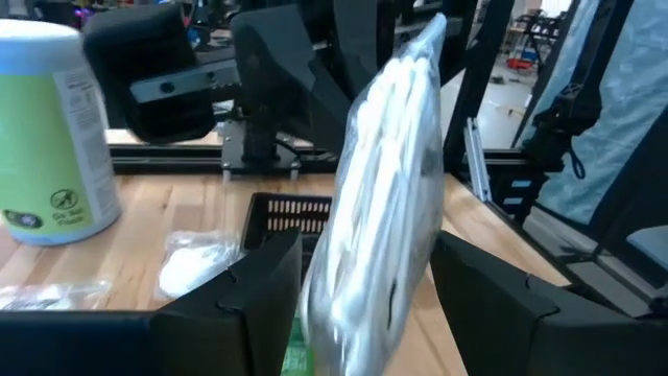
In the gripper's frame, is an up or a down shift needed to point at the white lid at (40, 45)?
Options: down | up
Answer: up
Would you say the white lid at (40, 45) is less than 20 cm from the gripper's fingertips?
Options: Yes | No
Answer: No
